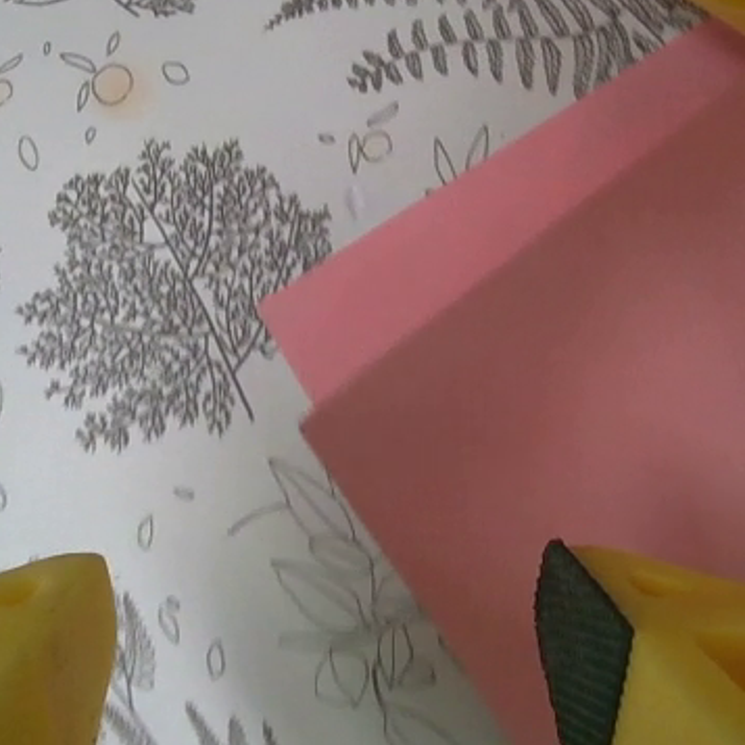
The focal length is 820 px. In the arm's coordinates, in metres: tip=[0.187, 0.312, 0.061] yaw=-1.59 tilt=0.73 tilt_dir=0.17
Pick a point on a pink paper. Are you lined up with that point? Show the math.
Pink paper: at (716, 376)
Spot straight below the gripper: (377, 561)
Error right in the picture: about 0.055 m
Error up in the picture: about 0.027 m
Picture right, in the arm's axes = (cos(yaw), sin(yaw)) = (cos(-1.59), sin(-1.59)) = (-0.019, -1.000)
Picture up, in the arm's axes = (-sin(yaw), cos(yaw)) = (1.000, -0.019)
Move = error right * picture right + error up * picture up = 0.055 * (-0.019, -1.000) + 0.027 * (1.000, -0.019) = (0.026, -0.056) m
New position = tip + move = (0.187, 0.312) + (0.026, -0.056) = (0.213, 0.256) m
Distance to move = sqrt(0.026^2 + (-0.056)^2) = 0.062 m
Lined up (within 0.02 m)? 0.062 >= 0.02, so no
